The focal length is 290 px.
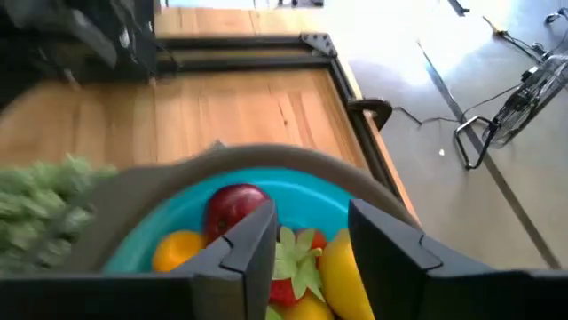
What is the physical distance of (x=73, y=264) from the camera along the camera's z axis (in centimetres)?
13.0

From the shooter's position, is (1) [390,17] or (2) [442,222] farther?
(1) [390,17]

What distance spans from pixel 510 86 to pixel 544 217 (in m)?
1.018

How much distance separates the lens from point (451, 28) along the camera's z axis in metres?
2.304

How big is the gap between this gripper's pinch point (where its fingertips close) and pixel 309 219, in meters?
0.089

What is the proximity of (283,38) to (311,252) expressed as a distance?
46.1 centimetres

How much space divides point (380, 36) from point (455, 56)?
59.7 centimetres

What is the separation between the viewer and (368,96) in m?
1.722

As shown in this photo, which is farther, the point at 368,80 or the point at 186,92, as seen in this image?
the point at 368,80

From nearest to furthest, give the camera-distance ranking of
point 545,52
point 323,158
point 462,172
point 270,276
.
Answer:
point 270,276
point 323,158
point 462,172
point 545,52

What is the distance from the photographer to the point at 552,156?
1756 mm

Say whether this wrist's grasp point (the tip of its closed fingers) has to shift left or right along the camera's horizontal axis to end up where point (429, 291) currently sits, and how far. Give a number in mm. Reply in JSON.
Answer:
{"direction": "right", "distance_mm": 17}

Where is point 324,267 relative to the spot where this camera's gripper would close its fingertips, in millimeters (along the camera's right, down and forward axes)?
(10, 45, 60)

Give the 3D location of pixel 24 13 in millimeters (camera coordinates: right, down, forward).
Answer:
(-211, -116, 227)

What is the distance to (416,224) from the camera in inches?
6.81

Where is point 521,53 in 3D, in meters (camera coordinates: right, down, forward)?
(1.869, -0.859, 2.299)

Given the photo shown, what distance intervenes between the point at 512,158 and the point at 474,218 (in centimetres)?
55.8

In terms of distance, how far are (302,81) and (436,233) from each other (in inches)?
46.08

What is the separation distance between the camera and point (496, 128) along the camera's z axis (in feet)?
4.724

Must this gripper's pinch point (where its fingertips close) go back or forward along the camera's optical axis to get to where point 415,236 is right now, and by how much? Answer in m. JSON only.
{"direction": "back", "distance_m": 0.035}

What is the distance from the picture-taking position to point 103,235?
13.8 cm

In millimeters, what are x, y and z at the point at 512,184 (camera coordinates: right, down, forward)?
(1239, 135, 1586)

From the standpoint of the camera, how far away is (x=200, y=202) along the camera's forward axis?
0.569ft

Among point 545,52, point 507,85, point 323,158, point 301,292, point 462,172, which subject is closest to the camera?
point 301,292

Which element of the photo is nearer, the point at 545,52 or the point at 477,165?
the point at 477,165

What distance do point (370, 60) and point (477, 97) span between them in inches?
30.24

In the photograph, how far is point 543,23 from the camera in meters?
2.604
